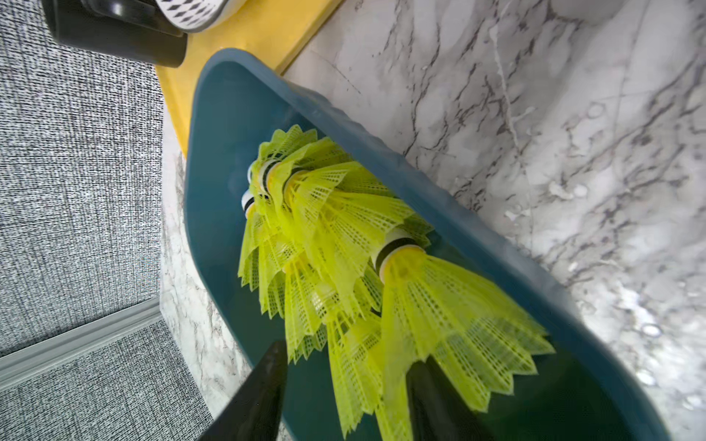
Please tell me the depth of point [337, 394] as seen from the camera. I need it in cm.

13.8cm.

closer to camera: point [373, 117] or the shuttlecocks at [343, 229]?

The shuttlecocks at [343, 229].

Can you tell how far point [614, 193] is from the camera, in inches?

3.8in.

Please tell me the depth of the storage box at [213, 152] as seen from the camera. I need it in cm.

18.6cm.

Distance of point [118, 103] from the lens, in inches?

14.0in.

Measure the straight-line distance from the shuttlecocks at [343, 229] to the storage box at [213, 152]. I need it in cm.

12.9cm.

